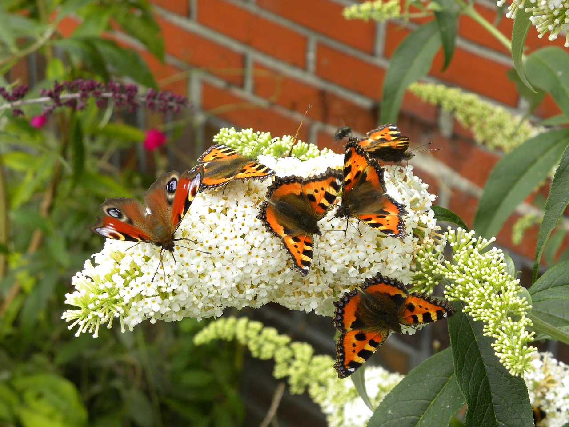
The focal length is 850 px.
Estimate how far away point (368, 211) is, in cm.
33.8
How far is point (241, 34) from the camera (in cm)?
69.5
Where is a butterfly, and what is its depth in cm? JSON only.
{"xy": [378, 319], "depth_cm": 33.7}
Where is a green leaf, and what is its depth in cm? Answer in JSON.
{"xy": [408, 67], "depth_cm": 47.6}
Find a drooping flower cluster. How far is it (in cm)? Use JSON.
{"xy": [248, 251], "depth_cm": 34.9}
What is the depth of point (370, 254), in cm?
34.8
